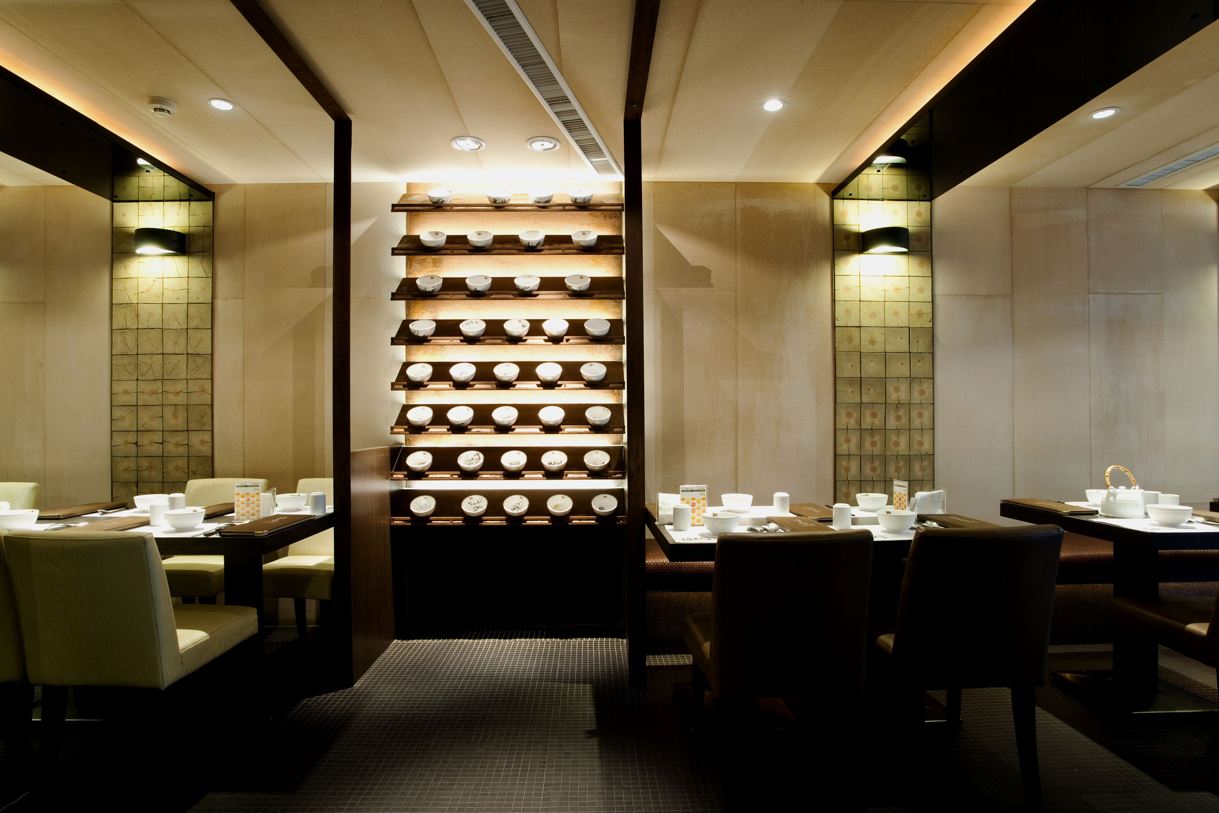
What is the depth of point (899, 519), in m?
2.305
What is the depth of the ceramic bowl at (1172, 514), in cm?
230.5
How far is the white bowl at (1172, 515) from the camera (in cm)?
230.5
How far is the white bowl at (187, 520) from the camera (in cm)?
244.4
